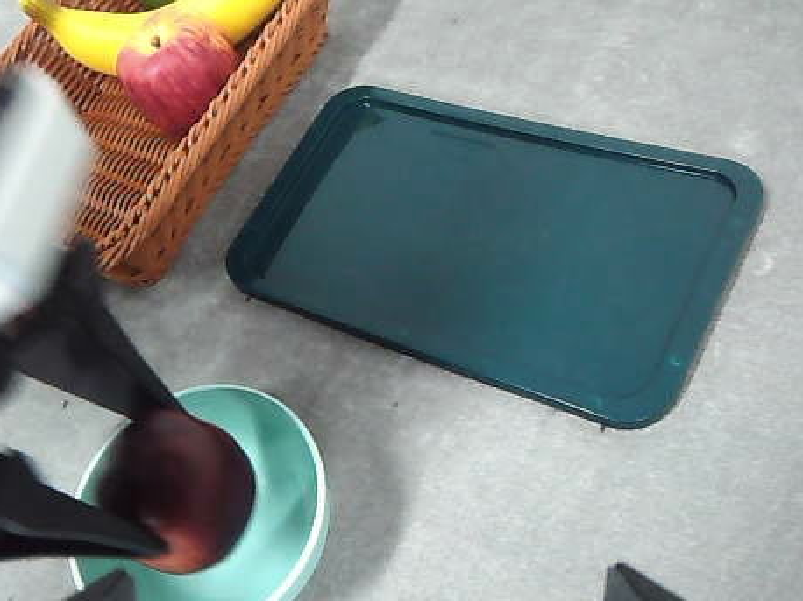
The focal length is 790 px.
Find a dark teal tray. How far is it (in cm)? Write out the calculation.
Position in the image: (497, 246)
Endpoints: (289, 157), (719, 312)
Size in pixels = √((719 − 289)² + (312 − 157)²) = 457 px
Real size ≈ 27.1 cm
Distance from the camera = focal length × real size ÷ size in pixels = 790 × 27.1 ÷ 457 = 46.8 cm
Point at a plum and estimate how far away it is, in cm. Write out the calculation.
Position in the image: (183, 487)
Endpoints: (112, 461), (244, 527)
Size in pixels = √((244 − 112)² + (527 − 461)²) = 148 px
Real size ≈ 5.8 cm
Distance from the camera = focal length × real size ÷ size in pixels = 790 × 5.8 ÷ 148 = 31.0 cm
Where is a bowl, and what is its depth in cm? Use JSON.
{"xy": [286, 510], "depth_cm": 38.4}
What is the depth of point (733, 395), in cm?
36.9
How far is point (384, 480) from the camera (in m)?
0.392
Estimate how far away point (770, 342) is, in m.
0.376
